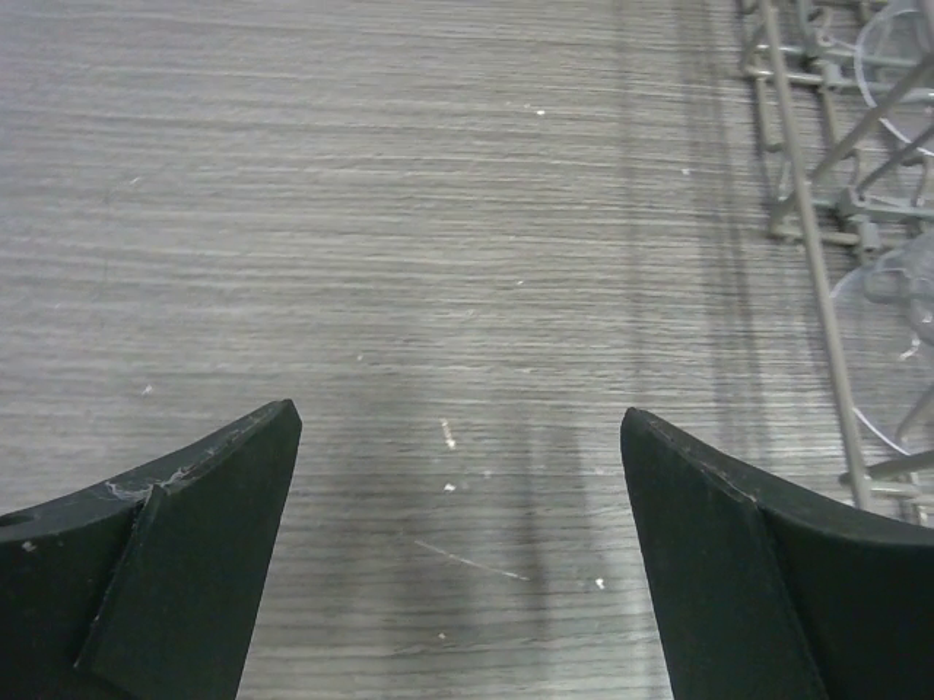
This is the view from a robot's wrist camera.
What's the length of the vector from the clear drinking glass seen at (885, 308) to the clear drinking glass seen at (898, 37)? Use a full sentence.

The clear drinking glass seen at (885, 308) and the clear drinking glass seen at (898, 37) sit about 156 mm from each other.

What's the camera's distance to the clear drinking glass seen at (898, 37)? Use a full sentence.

As far as I can tell, the clear drinking glass seen at (898, 37) is 279 mm from the camera.

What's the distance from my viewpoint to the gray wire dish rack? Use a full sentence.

The camera sees the gray wire dish rack at a depth of 264 mm.

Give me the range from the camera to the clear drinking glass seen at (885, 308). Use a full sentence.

Looking through the camera, the clear drinking glass seen at (885, 308) is about 222 mm away.

